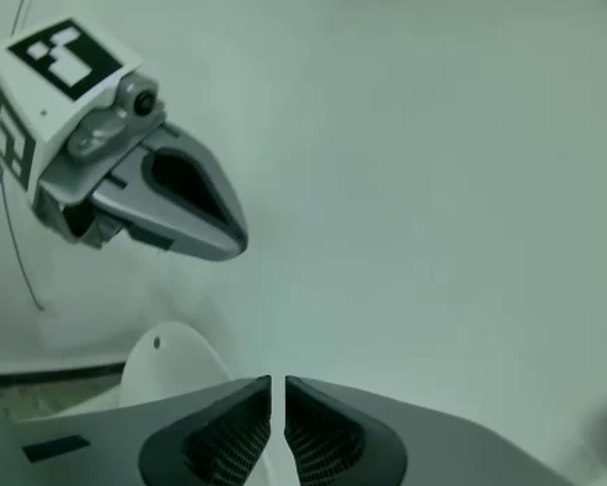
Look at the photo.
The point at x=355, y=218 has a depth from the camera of 14.6 in.
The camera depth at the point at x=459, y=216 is 11.8 in.
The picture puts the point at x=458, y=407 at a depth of 9.3 in.
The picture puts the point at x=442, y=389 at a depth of 10.1 in.
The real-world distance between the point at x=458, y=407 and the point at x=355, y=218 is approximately 14.3 in.
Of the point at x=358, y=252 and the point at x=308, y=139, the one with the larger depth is the point at x=308, y=139.
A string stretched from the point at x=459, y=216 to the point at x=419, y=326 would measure 7.2 in.
